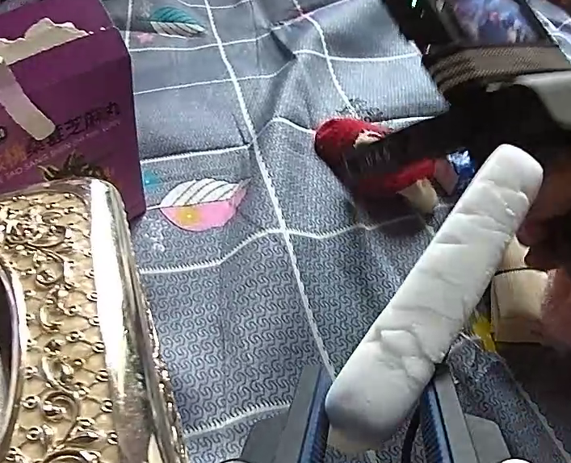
Query: How far into the scene is the ornate gold embossed tissue box @ <62, 409>, counting from the camera? A rough figure will do.
Result: 13 centimeters
Query: What depth would a depth sensor at the camera report for point <564, 361>? A rough figure will do.
Result: 26 centimeters
Query: i need the depth for the long white foam-like bar @ <442, 296>
A rough figure will do.
Result: 11 centimeters
Query: Is point <435, 324> more in the foreground than the torn-open purple cardboard carton @ <54, 102>?
Result: yes
